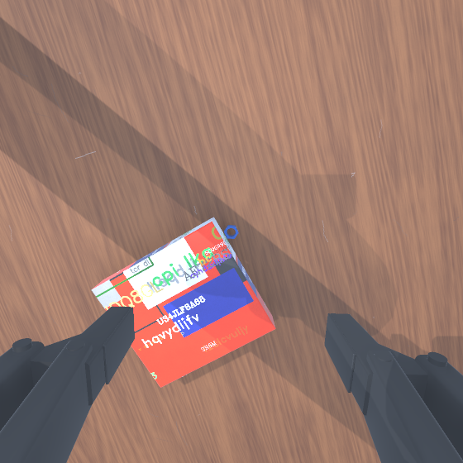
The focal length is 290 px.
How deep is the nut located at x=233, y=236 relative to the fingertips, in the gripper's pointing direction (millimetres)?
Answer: 112
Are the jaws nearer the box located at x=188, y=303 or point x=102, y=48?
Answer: box located at x=188, y=303
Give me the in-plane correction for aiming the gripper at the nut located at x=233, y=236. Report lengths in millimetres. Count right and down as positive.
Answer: [1, -9]
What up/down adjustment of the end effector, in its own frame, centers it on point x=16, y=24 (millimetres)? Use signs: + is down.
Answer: -154
